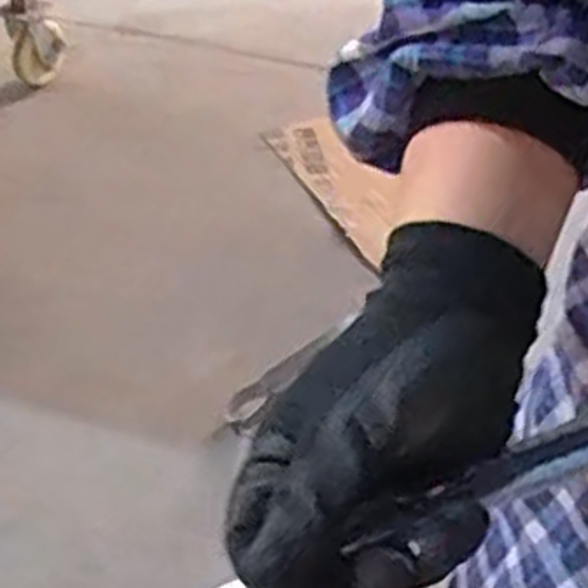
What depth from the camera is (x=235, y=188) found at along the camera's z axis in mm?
2325

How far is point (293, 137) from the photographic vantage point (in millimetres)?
1985

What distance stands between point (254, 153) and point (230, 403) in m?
1.076

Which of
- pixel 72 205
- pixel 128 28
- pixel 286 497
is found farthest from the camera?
pixel 128 28

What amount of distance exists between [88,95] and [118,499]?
1.210 meters

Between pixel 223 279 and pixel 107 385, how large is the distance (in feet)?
1.386

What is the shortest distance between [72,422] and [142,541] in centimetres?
32.8

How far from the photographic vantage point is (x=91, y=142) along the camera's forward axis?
226.3 centimetres

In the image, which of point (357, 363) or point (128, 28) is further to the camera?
point (128, 28)

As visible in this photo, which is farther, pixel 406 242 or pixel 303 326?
pixel 303 326

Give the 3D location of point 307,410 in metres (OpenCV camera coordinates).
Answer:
(0.004, 0.039, 0.347)

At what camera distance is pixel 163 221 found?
2208mm

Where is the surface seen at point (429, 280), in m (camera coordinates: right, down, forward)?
(0.047, -0.004, 0.369)

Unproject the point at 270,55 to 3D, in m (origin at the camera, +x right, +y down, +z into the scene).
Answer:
(-0.061, -0.575, 2.536)

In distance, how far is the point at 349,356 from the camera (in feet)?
1.171

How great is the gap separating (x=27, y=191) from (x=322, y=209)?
2.128ft

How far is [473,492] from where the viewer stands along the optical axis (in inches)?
14.03

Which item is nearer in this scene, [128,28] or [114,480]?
[114,480]

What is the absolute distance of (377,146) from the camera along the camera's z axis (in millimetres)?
412

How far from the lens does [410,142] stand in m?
0.390

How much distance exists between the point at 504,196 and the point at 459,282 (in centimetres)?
3.5

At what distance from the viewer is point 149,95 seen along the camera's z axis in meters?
2.393

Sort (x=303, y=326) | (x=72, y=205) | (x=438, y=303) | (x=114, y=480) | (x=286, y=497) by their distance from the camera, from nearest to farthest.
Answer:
1. (x=286, y=497)
2. (x=438, y=303)
3. (x=114, y=480)
4. (x=303, y=326)
5. (x=72, y=205)
